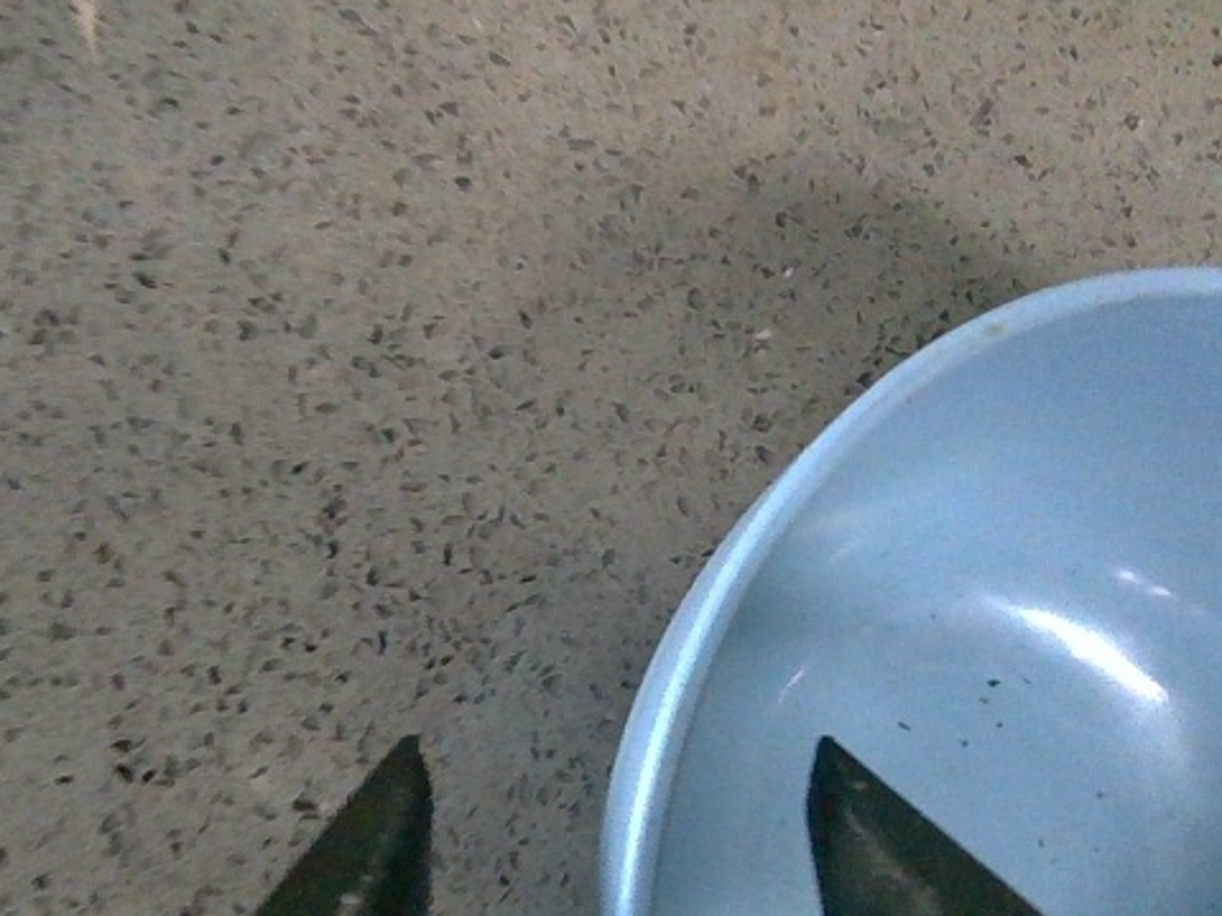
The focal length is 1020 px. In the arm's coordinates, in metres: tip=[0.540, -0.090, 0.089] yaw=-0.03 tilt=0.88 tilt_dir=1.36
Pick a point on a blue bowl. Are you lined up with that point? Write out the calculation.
Blue bowl: pixel (1037, 580)
Spot straight below the gripper: (601, 772)
Error right in the image ≈ 0.068 m
Error up in the image ≈ 0.031 m
Image right, in the arm's axes = (cos(yaw), sin(yaw)) = (cos(-0.03), sin(-0.03)) = (1.000, -0.030)
Image up, in the arm's axes = (-sin(yaw), cos(yaw)) = (0.030, 1.000)
Move = error right · image right + error up · image up = 0.068 · (1.000, -0.030) + 0.031 · (0.030, 1.000) = (0.069, 0.029) m
Goal = tip + move = (0.540, -0.090) + (0.069, 0.029) = (0.609, -0.061) m
Length of the move = √(0.069² + 0.029²) = 0.075 m
Lined up (within 0.02 m)? 0.075 ≥ 0.02, so no
